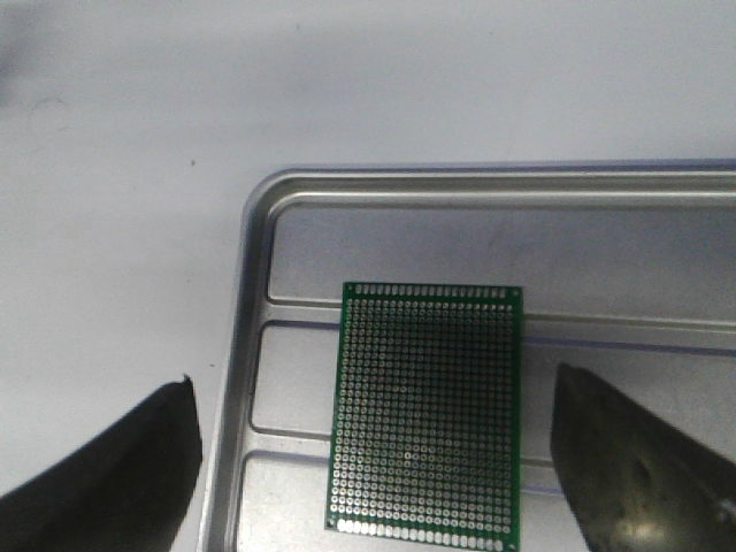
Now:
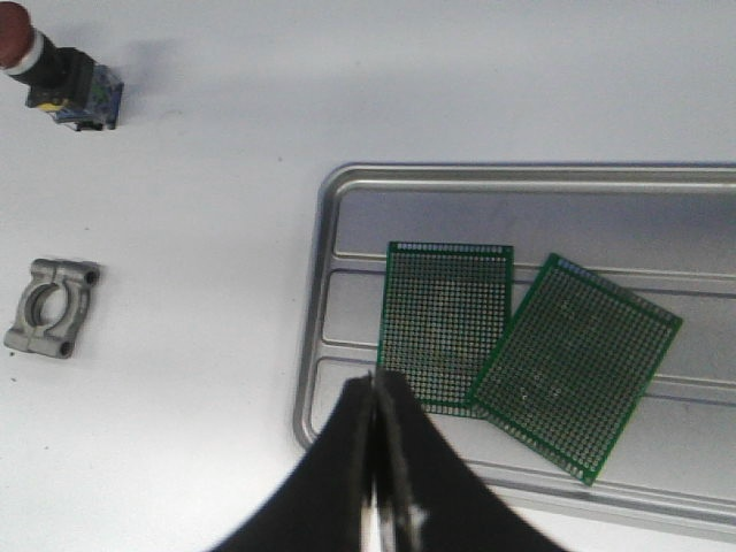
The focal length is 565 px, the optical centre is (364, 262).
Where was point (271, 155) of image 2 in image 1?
[182, 158]
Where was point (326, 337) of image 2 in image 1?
[256, 422]
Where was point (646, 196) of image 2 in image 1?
[716, 212]
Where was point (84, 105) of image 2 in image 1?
out of view
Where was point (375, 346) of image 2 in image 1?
[327, 436]
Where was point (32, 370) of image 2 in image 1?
out of view
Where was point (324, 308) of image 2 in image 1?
[255, 379]
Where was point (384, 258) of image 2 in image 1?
[339, 305]
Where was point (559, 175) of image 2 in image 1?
[586, 182]
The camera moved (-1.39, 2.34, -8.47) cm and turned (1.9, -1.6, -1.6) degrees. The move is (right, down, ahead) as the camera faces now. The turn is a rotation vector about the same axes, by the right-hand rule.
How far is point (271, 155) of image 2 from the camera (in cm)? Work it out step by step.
Match in image 1: (182, 158)
Lens distortion: small
Without the rotation = (182, 158) rotated by (-1.9, 1.6, 1.6) degrees = (203, 173)
Shift in x = 203 − 271 = -68 px
Pixels from centre = 203 − 364 = -161 px
Depth = (focal length × move right − pixels from centre × move ahead) / shift = (565 × (-1.39) − (-161) × (-8.47)) / (-68) = (-785.35 − 1363.67) / (-68) = -2149.02 / (-68) = 31.6 cm
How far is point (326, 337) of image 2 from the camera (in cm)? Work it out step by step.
Match in image 1: (256, 422)
Lens distortion: small
Without the rotation = (256, 422) rotated by (-1.9, 1.6, 1.6) degrees = (267, 439)
Shift in y = 439 − 337 = 102 px
Pixels from centre = 439 − 262 = 177 px
Depth = (focal length × move down − pixels from centre × move ahead) / shift = (565 × 2.34 − 177 × (-8.47)) / 102 = (1322.1 − (-1499.19)) / 102 = 2821.29 / 102 = 27.7 cm
